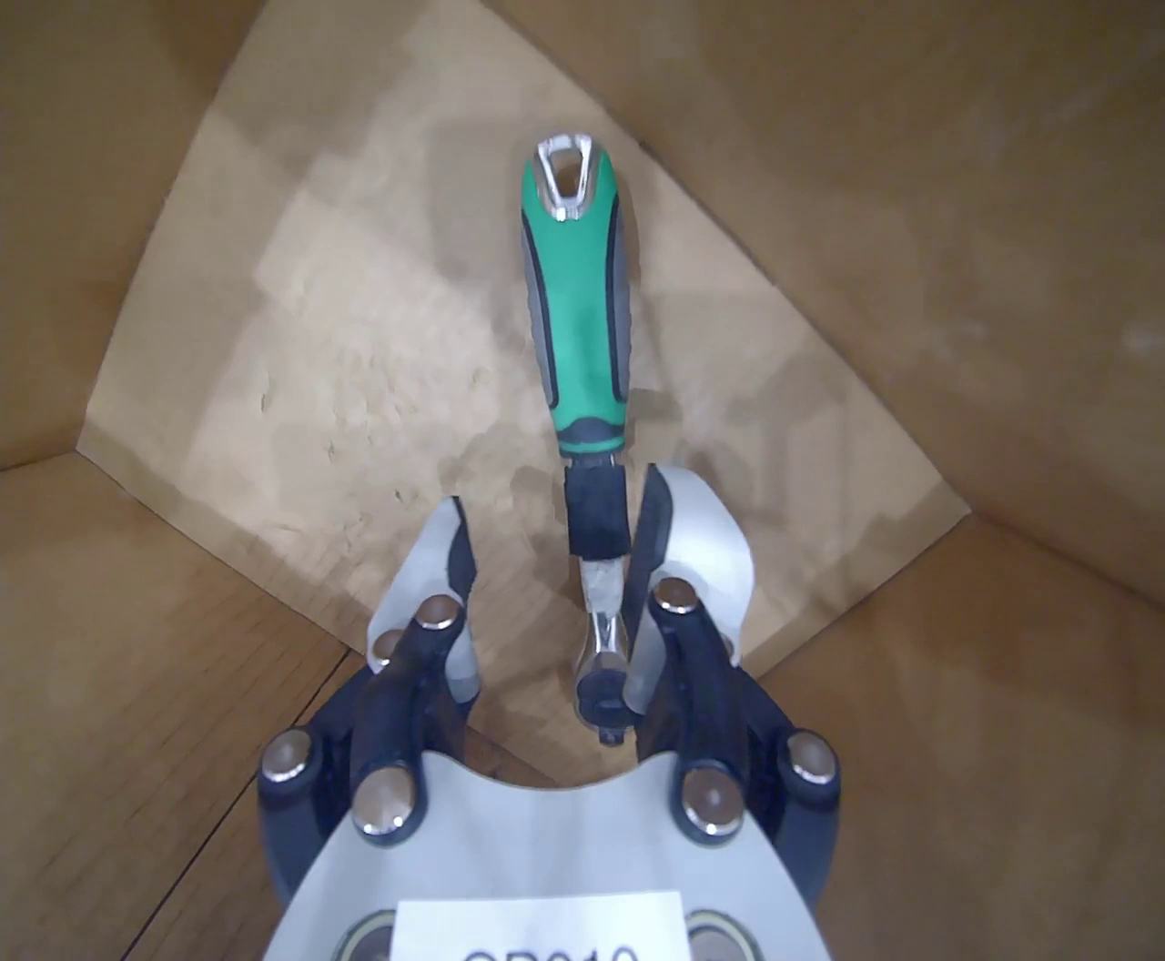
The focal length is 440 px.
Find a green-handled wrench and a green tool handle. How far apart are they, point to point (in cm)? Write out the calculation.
Green-handled wrench: at (572, 221), depth ≈ 11.1 cm
Green tool handle: at (576, 261), depth ≈ 11.4 cm
Gap across the image ≈ 0.9 cm
Depth gap = 11.4 - 11.1 = 0.3 cm
Total distance = √(gap across the image² + depth gap²) = √(0.9² + 0.3²) = 0.9 cm
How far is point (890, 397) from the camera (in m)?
0.14
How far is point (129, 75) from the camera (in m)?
0.10
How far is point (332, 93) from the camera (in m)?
0.12
